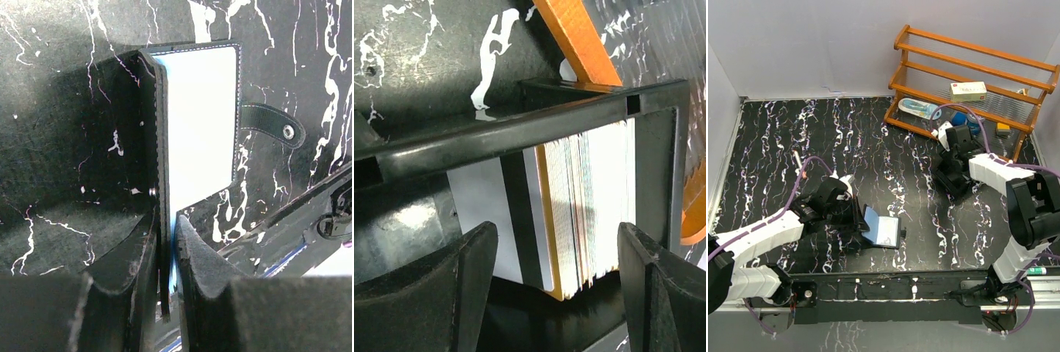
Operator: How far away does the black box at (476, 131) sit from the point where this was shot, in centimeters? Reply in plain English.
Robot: Maybe 9.6 cm.
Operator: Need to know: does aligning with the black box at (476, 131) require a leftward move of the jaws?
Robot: yep
